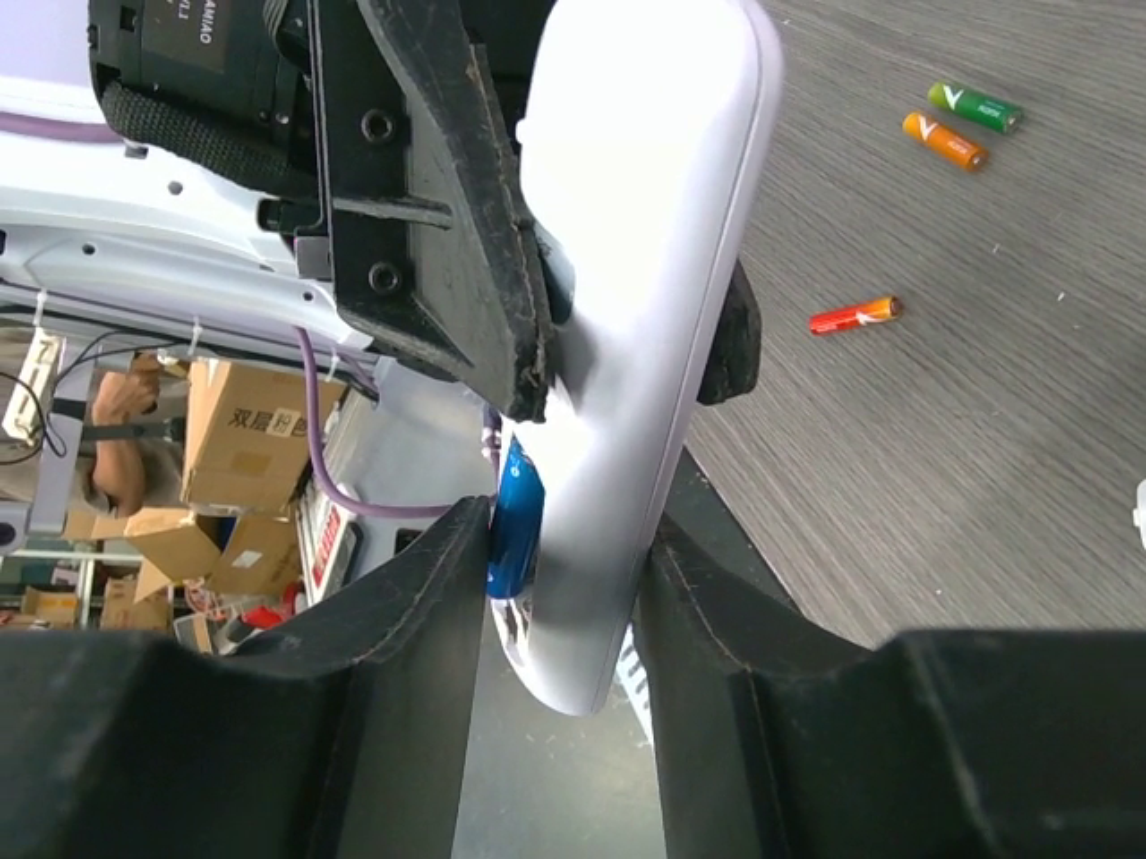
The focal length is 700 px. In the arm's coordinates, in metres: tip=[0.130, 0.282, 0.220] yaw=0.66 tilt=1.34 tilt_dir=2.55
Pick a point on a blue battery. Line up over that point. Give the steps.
Blue battery: at (514, 528)
Where the gripper would land: (995, 576)
Gap right in the image ≈ 0.006 m (measured parallel to the ground, though from here the point appears left of the landing spot)
Gap up in the image ≈ -0.006 m (measured parallel to the ground, though from here the point appears above the landing spot)
Image right, in the arm's axes = (cos(yaw), sin(yaw)) = (cos(0.66), sin(0.66)) = (0.790, 0.613)
Image up, in the arm's axes = (-sin(yaw), cos(yaw)) = (-0.613, 0.790)
Move = gap right * image right + gap up * image up = 0.006 * (0.790, 0.613) + (-0.006) * (-0.613, 0.790) = (0.008, -0.001) m
Target = tip + move = (0.130, 0.282) + (0.008, -0.001) = (0.138, 0.281) m
Length of the move = sqrt(0.008^2 + (-0.001)^2) = 0.008 m
Lined up already (within 0.02 m)? 0.008 < 0.02, so yes
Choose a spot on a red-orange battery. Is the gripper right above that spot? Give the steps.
Red-orange battery: at (878, 312)
Where the gripper would land: (995, 576)
Gap right in the image ≈ -0.024 m
Gap up in the image ≈ 0.119 m
Image right, in the arm's axes = (cos(yaw), sin(yaw)) = (cos(0.66), sin(0.66)) = (0.790, 0.613)
Image up, in the arm's axes = (-sin(yaw), cos(yaw)) = (-0.613, 0.790)
Move = gap right * image right + gap up * image up = -0.024 * (0.790, 0.613) + 0.119 * (-0.613, 0.790) = (-0.092, 0.079) m
Target = tip + move = (0.130, 0.282) + (-0.092, 0.079) = (0.038, 0.361) m
Length of the move = sqrt((-0.092)^2 + 0.079^2) = 0.121 m
Lined up (within 0.02 m)? 0.121 >= 0.02, so no
